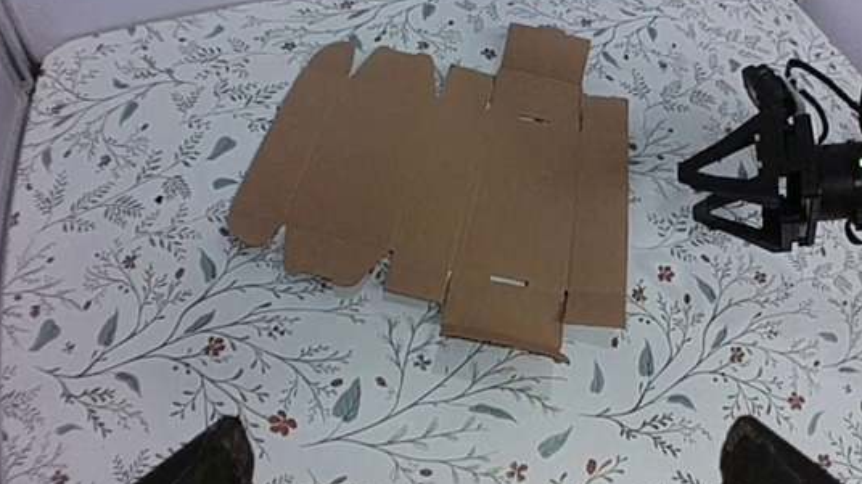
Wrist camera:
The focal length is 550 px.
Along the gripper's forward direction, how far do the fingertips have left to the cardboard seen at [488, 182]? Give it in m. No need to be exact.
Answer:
Close to 0.37 m.
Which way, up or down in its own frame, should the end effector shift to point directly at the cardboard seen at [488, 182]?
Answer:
It's down.
